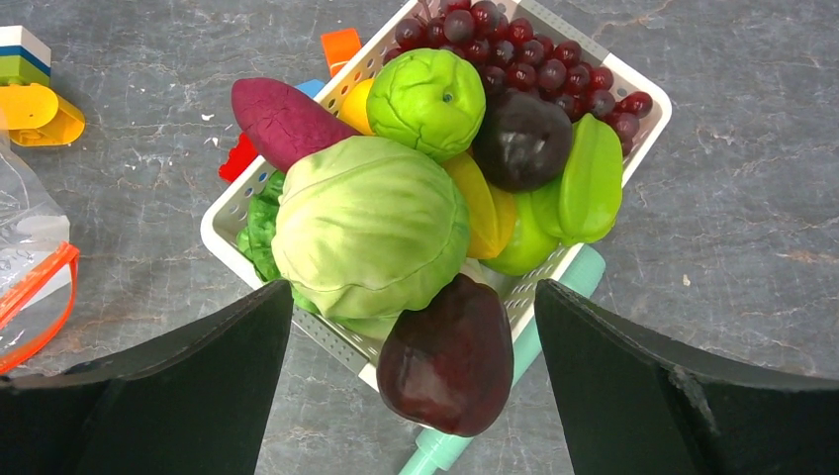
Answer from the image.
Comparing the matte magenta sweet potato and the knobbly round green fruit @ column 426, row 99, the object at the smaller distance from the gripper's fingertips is the knobbly round green fruit.
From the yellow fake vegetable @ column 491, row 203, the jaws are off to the left as seen in the photo.
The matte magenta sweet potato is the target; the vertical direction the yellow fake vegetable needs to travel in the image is up.
